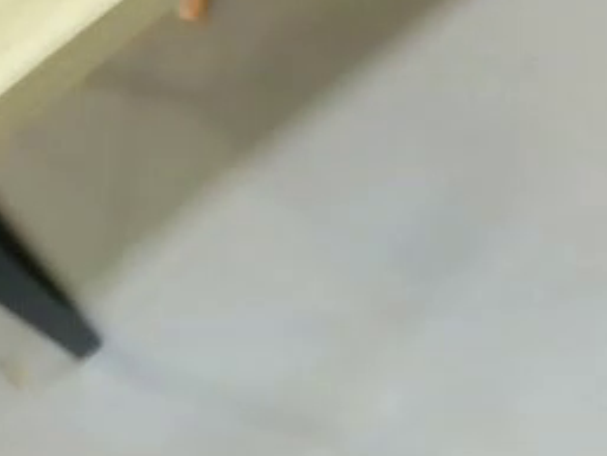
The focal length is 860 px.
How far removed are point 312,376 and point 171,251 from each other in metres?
0.073

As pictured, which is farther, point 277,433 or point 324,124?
point 324,124

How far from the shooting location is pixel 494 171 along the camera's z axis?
0.343 meters

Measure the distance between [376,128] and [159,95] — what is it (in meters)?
0.090

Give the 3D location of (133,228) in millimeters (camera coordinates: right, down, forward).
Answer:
(-66, 0, 332)

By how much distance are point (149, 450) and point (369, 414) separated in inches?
3.26

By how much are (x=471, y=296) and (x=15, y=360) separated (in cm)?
17.8

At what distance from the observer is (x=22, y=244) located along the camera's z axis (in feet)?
1.072

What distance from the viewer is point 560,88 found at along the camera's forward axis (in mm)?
356

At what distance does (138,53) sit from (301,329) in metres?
0.137

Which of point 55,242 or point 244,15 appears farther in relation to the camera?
point 244,15

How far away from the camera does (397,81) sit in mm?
355

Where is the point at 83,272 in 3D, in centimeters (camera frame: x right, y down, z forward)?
(-8.5, 1.7, 32.6)

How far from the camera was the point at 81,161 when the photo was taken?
34.0 cm

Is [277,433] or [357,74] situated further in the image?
[357,74]

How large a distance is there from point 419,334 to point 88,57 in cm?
18.7

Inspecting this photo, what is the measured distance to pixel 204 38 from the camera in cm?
35.9

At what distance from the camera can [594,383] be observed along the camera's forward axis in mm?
319

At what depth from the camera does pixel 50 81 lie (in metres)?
0.174

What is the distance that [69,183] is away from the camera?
337mm

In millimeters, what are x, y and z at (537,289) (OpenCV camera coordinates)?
(93, 22, 329)
